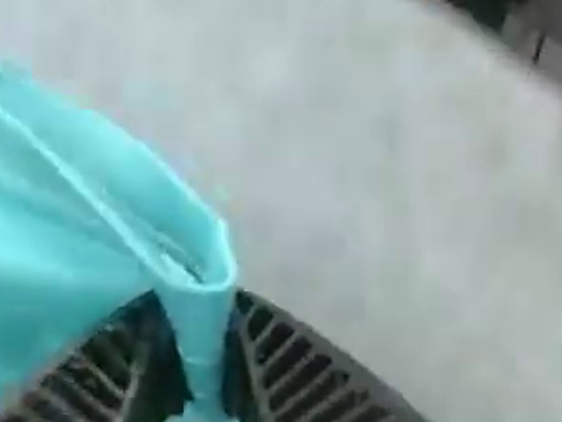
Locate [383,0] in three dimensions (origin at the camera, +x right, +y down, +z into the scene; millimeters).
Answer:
(45, -93, 380)

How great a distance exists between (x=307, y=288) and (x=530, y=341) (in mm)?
89

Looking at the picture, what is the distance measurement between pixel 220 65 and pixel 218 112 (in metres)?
0.022

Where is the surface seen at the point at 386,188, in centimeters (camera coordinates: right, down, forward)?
(4.2, -0.9, 34.2)

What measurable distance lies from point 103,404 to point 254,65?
25.6cm

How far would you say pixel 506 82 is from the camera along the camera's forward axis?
37.9cm

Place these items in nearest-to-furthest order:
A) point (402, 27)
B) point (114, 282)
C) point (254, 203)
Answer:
point (114, 282) < point (254, 203) < point (402, 27)

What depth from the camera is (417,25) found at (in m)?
0.380

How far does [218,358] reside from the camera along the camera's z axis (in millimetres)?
129

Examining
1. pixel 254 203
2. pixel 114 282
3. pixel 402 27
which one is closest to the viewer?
pixel 114 282

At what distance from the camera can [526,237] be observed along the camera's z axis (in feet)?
1.147

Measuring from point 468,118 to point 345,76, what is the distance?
0.056 metres

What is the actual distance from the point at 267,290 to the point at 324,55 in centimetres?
10.8

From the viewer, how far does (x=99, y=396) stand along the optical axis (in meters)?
0.108

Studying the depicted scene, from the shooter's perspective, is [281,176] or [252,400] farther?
[281,176]

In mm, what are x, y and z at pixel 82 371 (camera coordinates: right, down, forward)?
(-25, 20, 110)

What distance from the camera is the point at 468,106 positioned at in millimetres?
369

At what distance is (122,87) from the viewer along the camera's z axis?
1.075 ft

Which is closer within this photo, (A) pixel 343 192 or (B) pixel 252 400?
(B) pixel 252 400

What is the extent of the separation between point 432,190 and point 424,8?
0.297 feet

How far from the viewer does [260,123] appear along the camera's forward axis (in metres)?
0.338

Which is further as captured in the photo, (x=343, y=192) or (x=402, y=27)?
(x=402, y=27)

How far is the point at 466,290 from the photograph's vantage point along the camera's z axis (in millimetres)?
333
